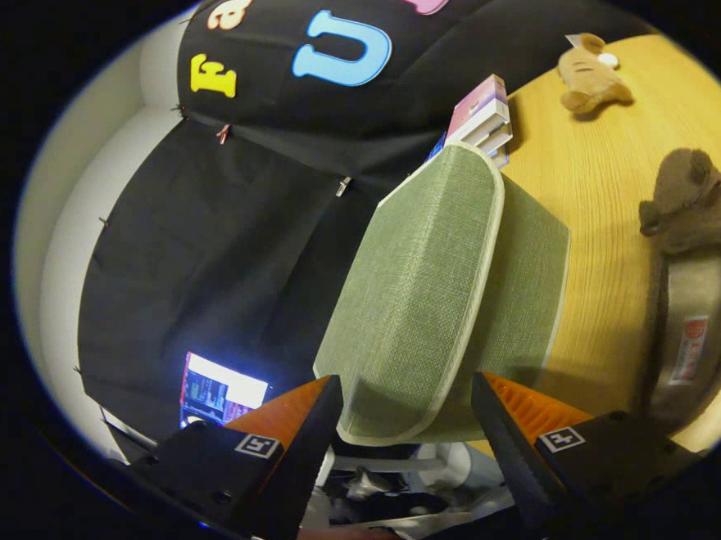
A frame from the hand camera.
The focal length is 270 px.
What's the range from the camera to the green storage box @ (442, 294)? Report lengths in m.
Roughly 0.159 m.

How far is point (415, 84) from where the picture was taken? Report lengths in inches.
I'd say 24.1 in.

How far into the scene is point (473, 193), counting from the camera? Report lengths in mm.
Roughly 176 mm.

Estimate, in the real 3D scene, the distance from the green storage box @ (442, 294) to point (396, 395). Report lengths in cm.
They're about 7.8 cm apart.

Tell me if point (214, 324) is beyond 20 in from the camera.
Yep.

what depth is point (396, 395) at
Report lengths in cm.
I'd estimate 14.4 cm.

